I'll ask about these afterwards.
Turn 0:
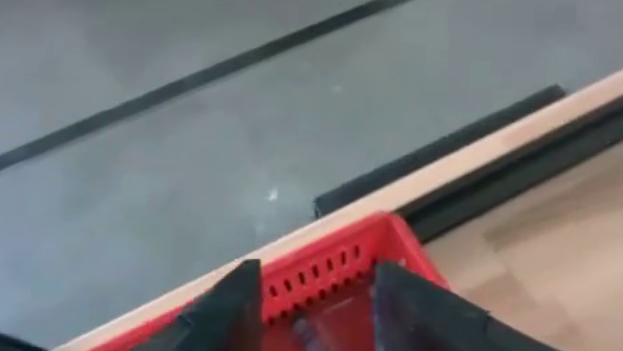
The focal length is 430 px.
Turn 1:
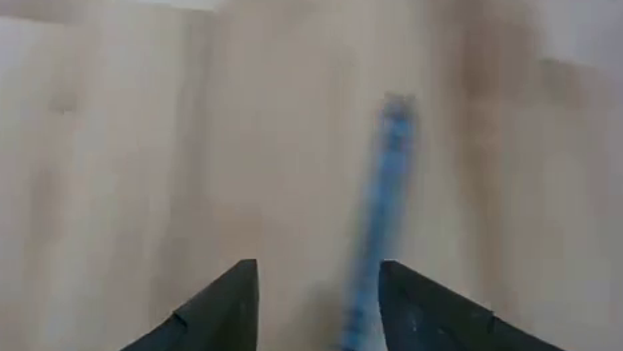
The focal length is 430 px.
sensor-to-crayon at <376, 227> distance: 5.6in.
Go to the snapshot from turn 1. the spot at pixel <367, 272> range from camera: 5.3in.
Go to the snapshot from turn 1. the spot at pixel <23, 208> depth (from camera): 4.7in.
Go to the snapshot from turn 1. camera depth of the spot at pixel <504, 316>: 5.5in.
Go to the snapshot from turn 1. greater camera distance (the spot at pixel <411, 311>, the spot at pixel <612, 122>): The spot at pixel <612, 122>.
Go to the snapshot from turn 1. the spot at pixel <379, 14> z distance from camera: 7.0in.
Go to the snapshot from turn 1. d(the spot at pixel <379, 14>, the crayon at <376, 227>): 3.5in.
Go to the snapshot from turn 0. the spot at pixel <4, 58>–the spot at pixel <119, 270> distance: 44.2in.
